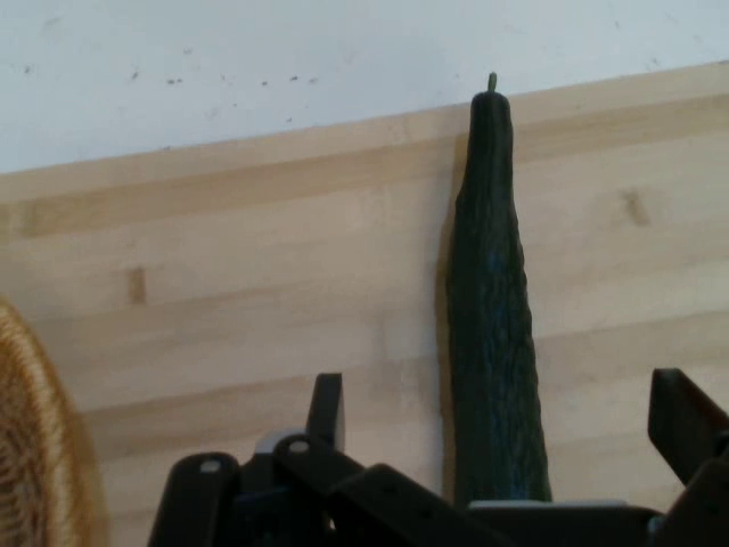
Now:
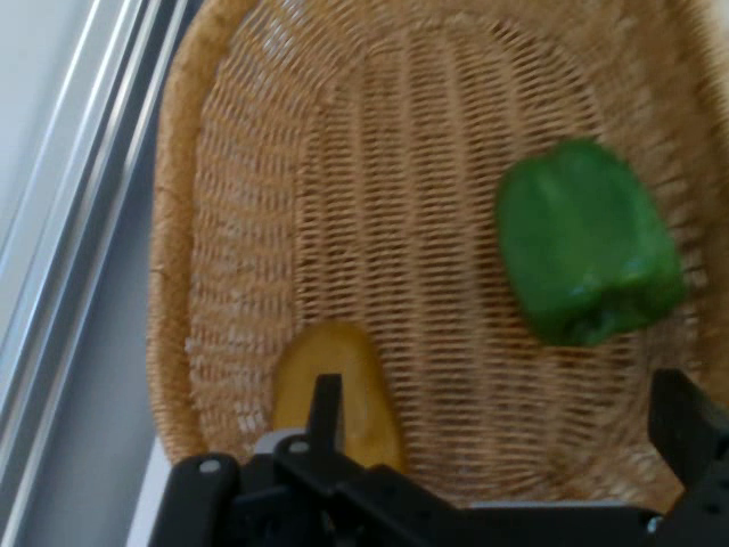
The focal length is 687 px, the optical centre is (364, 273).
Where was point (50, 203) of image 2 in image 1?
out of view
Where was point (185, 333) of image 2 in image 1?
out of view
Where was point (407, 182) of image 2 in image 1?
out of view
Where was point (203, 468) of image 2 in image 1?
on the gripper
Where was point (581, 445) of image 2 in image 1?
out of view
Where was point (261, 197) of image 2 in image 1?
out of view
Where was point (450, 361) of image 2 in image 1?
out of view
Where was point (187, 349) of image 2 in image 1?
out of view
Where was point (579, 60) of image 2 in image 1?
out of view
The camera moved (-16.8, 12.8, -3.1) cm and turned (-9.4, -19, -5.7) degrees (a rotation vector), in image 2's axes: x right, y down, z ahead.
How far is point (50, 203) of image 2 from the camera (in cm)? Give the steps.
Same point in image 1: out of view, so can't triangulate
Depth: about 51.0 cm
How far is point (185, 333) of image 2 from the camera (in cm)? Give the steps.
Same point in image 1: out of view, so can't triangulate
Depth: about 33.6 cm
